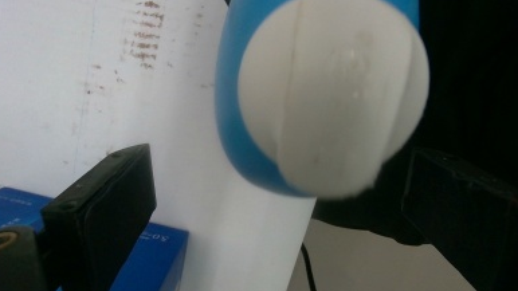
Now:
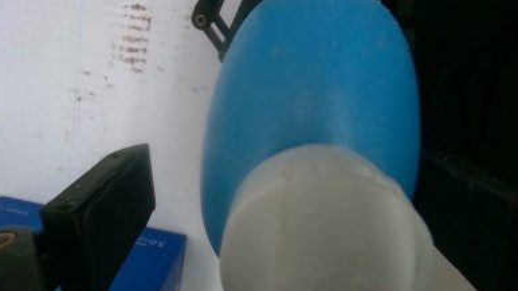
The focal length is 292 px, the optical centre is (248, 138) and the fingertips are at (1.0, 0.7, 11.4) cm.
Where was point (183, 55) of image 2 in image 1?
[193, 52]
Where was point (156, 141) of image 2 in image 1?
[162, 137]
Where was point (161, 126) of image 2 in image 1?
[168, 122]
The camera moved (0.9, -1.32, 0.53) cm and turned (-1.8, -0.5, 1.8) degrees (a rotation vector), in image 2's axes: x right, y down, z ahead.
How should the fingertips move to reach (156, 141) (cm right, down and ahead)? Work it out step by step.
Same point in image 1: (162, 137)
Lens distortion: small
With the camera's turn undone = (162, 137) rotated by (1.8, 0.5, -1.8) degrees = (165, 130)
Parallax in y = 130 - 141 = -11 px
Pixels from centre = 130 - 138 = -8 px
Depth = (focal length * move down - pixels from centre * move ahead) / parallax = (292 * (-1.32) - (-8) * 0.53) / (-11) = (-385.44 - (-4.24)) / (-11) = -381.2 / (-11) = 34.7 cm
Right of the camera = (x - centre x) * depth / focal length = (156 - 248) * 34.7 / 292 = -10.9 cm
Down from the camera = (y - centre y) * depth / focal length = (141 - 138) * 34.7 / 292 = 0.4 cm
Offset = (right, down, depth) - fingertips = (-10.9, 0.4, 34.7) - (1.0, 0.7, 11.4) = (-11.9, -0.3, 23.3) cm
Would closing now pinch that exact spot? no
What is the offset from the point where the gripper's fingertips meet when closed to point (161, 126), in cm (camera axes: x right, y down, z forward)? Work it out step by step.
Same point in image 1: (168, 122)
Lens distortion: small
With the camera's turn undone = (168, 122) rotated by (1.8, 0.5, -1.8) degrees = (170, 115)
Parallax in y = 115 - 126 = -11 px
Pixels from centre = 115 - 138 = -23 px
Depth = (focal length * move down - pixels from centre * move ahead) / parallax = (292 * (-1.32) - (-23) * 0.53) / (-11) = (-385.44 - (-12.19)) / (-11) = -373.25 / (-11) = 33.9 cm
Right of the camera = (x - centre x) * depth / focal length = (161 - 248) * 33.9 / 292 = -10.1 cm
Down from the camera = (y - centre y) * depth / focal length = (126 - 138) * 33.9 / 292 = -1.4 cm
Offset = (right, down, depth) - fingertips = (-10.1, -1.4, 33.9) - (1.0, 0.7, 11.4) = (-11.1, -2.1, 22.5) cm
Would closing now pinch that exact spot? no
